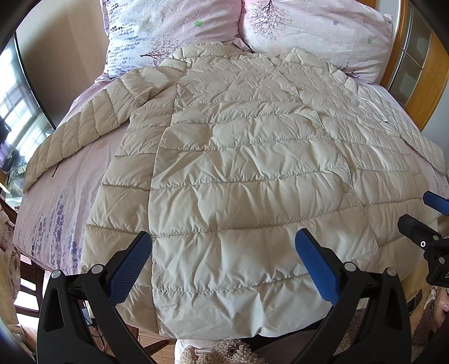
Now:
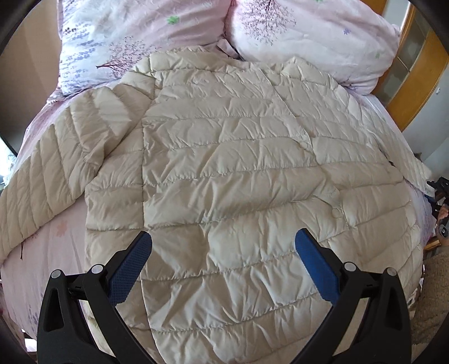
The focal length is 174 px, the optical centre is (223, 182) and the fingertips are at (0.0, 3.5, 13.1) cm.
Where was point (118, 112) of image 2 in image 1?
[160, 78]
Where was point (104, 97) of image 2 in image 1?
[149, 71]
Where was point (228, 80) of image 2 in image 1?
[240, 63]
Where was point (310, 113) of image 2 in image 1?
[303, 81]
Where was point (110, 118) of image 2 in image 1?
[154, 81]
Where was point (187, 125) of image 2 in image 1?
[207, 83]
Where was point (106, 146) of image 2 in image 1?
[151, 91]
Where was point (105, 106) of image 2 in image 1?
[150, 76]
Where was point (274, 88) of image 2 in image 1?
[275, 67]
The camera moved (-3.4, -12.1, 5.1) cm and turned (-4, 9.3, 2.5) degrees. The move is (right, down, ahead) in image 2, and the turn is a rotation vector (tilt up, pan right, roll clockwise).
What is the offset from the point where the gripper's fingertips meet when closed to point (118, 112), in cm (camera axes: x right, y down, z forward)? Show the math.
Match in image 1: (160, 78)
Lens distortion: too large to triangulate
Depth ≈ 18.6 cm
Right of the camera ≈ -14.0 cm
Down from the camera ≈ -9.3 cm
Offset = (right, down, depth) − fingertips = (-14.0, -9.3, 18.6) − (0.0, 3.5, 13.1) = (-14.0, -12.8, 5.5) cm
Is that point where the fingertips would close? no
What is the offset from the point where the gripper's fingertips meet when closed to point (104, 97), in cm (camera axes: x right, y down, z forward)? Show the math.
Match in image 1: (149, 71)
Lens distortion: too large to triangulate
Depth ≈ 19.5 cm
Right of the camera ≈ -18.2 cm
Down from the camera ≈ -12.9 cm
Offset = (right, down, depth) − fingertips = (-18.2, -12.9, 19.5) − (0.0, 3.5, 13.1) = (-18.2, -16.4, 6.4) cm
Is that point where the fingertips would close? no
